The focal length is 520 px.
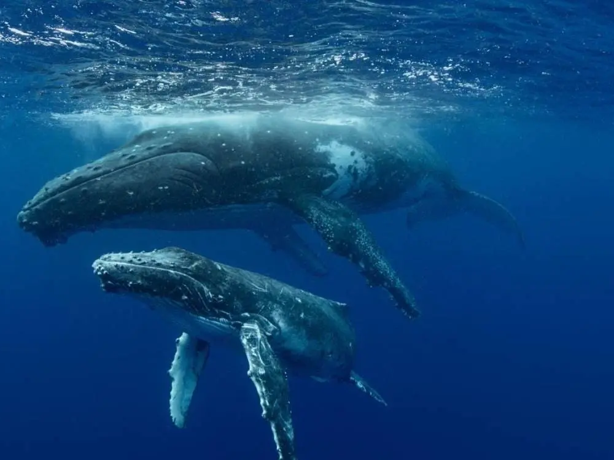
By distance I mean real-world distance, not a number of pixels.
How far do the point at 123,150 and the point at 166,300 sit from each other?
4280 mm

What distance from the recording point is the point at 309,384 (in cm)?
2098

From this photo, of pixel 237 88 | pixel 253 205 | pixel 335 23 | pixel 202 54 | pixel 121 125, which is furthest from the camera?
pixel 121 125

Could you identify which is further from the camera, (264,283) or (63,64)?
(63,64)

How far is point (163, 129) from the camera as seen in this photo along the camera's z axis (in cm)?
1070

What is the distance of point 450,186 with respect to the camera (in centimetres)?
1776

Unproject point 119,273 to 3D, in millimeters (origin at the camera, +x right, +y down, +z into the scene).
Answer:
(-2340, 540, 6446)

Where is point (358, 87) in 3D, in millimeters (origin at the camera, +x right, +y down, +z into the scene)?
(2222, -6202, 22805)

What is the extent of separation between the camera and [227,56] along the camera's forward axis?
56.1ft

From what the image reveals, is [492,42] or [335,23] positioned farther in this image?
[492,42]

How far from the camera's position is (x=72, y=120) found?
1487 inches

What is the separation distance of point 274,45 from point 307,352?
34.4 ft

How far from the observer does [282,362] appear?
8897 mm

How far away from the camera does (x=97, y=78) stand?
69.7 ft

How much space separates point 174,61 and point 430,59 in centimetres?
910

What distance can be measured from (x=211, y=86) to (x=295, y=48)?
21.2ft

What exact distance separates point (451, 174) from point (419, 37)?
455cm

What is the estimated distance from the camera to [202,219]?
35.3 ft

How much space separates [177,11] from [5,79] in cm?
1342

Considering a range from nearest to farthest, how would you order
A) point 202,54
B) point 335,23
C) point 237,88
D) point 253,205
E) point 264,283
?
point 264,283
point 253,205
point 335,23
point 202,54
point 237,88

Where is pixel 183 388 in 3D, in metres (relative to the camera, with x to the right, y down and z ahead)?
(-2.03, 2.60, 8.50)

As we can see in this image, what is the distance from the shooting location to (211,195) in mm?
10108

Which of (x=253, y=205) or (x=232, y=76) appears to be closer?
(x=253, y=205)
